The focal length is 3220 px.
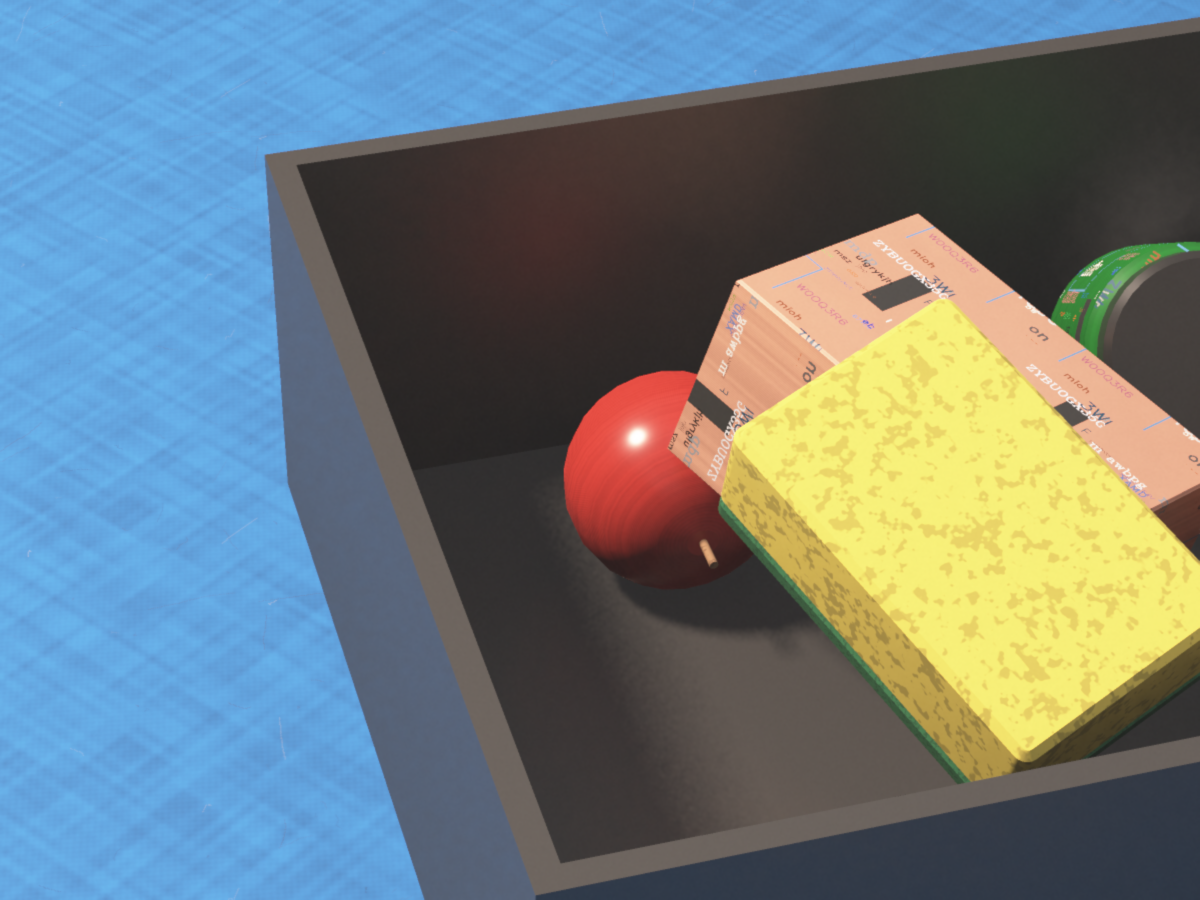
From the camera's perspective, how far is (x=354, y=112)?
115.4 cm

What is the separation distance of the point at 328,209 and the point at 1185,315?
0.244 metres

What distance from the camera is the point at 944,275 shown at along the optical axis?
890 millimetres

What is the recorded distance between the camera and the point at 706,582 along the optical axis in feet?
3.049

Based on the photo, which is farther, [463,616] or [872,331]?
[872,331]

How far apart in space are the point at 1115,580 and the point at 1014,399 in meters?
0.053

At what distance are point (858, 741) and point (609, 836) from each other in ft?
0.258

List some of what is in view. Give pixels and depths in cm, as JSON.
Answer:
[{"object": "sponge", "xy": [968, 551], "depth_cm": 76.2}]

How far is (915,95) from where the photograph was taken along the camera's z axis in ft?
3.131

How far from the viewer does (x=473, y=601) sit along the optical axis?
37.01 inches

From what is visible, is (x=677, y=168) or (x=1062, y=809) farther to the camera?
(x=677, y=168)

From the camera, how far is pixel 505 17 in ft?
3.960

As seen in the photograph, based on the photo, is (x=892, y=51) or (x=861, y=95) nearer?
(x=861, y=95)

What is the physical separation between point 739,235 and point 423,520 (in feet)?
0.713

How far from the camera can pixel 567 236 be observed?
950 millimetres

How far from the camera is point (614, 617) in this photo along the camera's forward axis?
3.067 feet

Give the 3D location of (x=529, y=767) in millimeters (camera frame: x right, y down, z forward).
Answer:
(-19, 87, 885)

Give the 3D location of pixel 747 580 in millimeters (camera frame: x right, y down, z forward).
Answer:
(43, 38, 948)
